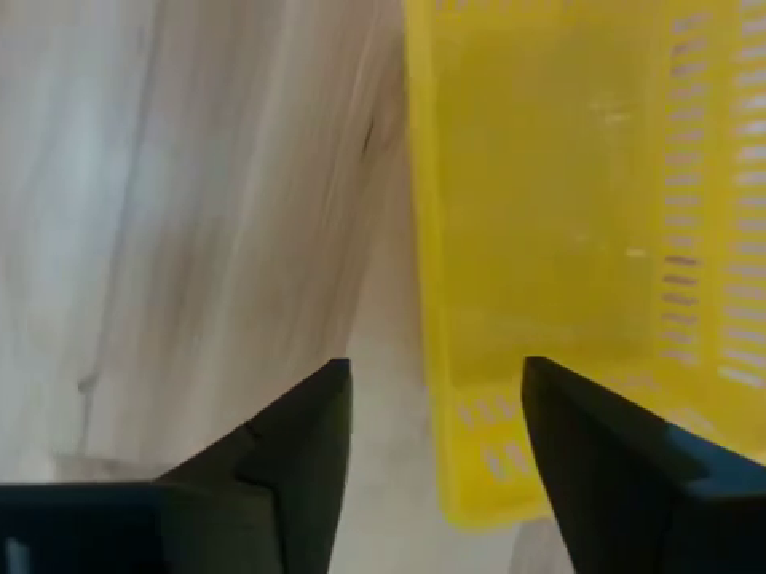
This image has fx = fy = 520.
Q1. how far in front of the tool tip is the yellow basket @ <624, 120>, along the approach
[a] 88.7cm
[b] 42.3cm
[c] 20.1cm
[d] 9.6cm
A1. [d] 9.6cm

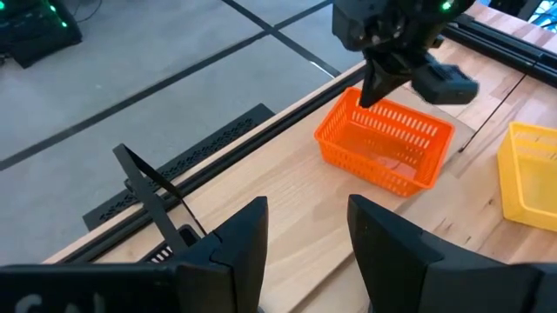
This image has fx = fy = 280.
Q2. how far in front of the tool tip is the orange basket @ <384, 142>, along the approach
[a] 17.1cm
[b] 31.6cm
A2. [b] 31.6cm

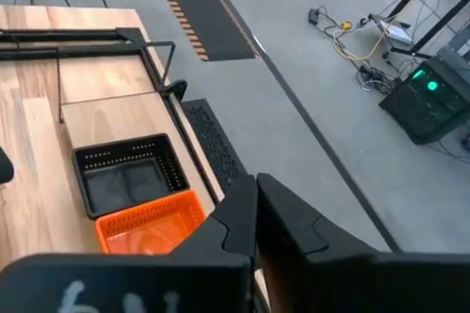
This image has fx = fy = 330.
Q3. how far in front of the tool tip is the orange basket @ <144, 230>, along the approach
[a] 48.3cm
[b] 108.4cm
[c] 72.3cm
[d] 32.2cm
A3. [d] 32.2cm

